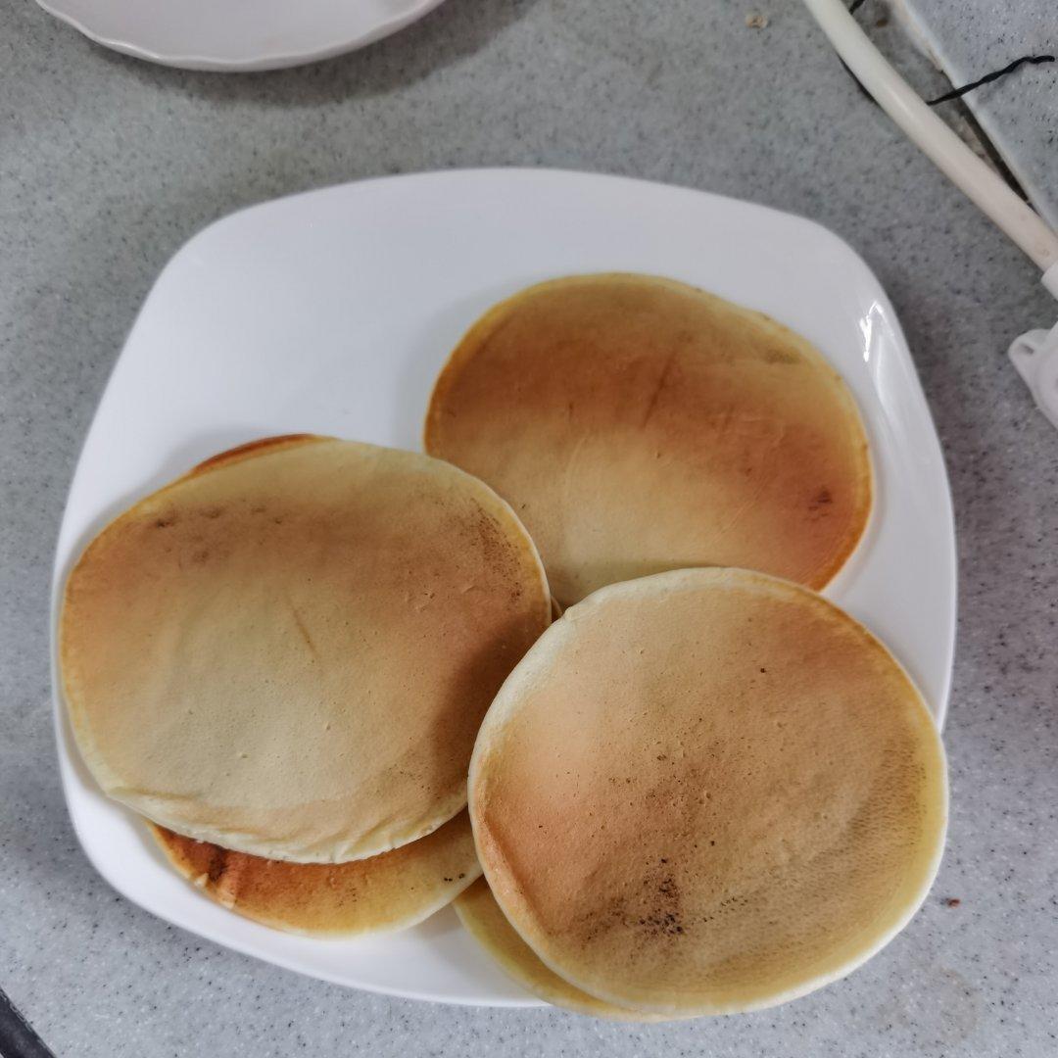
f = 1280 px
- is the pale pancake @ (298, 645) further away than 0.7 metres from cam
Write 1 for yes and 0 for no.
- 0
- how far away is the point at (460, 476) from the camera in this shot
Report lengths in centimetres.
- Somewhere near 32.2 centimetres.
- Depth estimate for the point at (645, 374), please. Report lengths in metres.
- Somewhere near 0.329 metres.
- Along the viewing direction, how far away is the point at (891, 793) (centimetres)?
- Estimated at 30.2 centimetres.
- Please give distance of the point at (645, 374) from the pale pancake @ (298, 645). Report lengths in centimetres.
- Around 11.1 centimetres, point to point.
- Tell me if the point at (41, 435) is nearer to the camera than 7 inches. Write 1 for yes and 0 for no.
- 0
